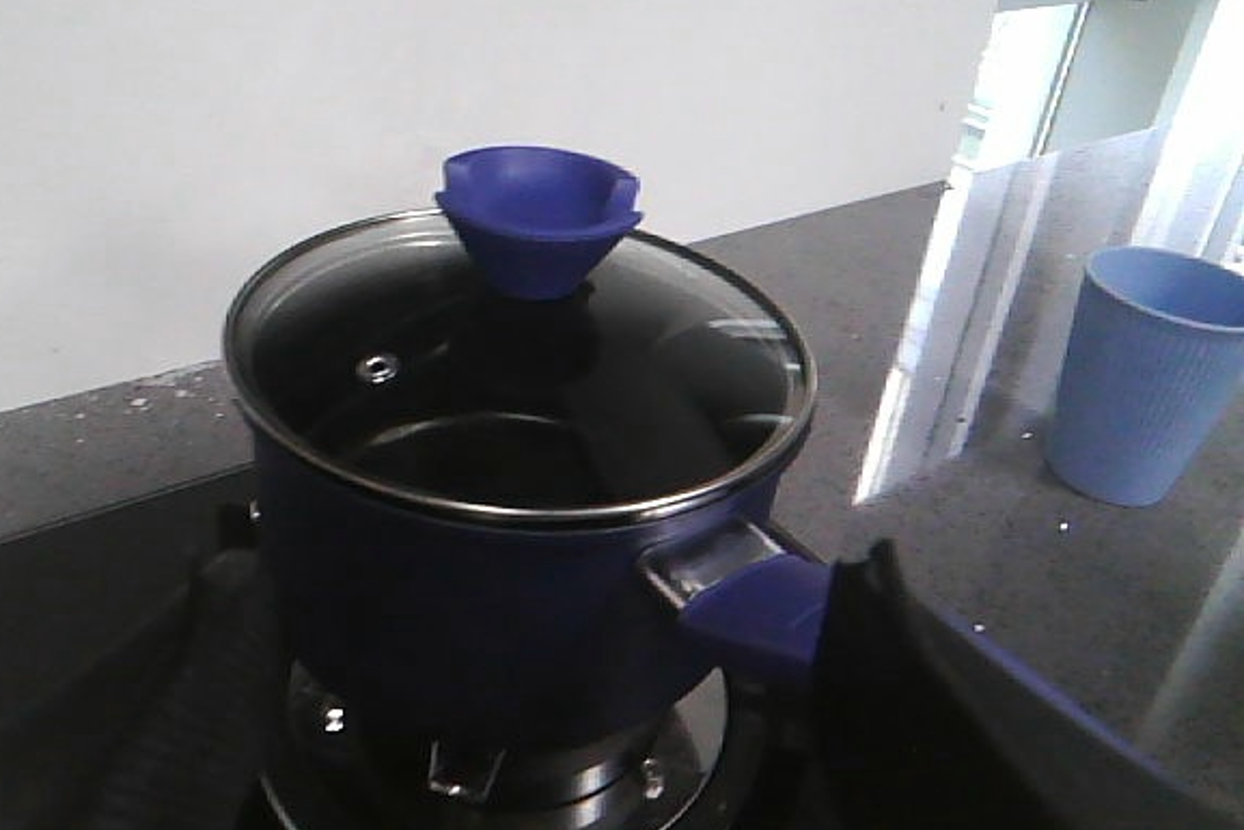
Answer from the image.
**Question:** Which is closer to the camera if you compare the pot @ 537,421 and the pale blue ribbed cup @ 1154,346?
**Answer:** The pot is the nearer one.

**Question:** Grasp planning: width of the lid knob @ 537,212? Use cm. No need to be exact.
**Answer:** That'd be about 5 centimeters.

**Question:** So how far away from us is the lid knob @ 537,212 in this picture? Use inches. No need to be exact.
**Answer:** 12 inches.

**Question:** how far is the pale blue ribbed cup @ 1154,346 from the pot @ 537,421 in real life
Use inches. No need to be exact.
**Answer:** ~13 inches

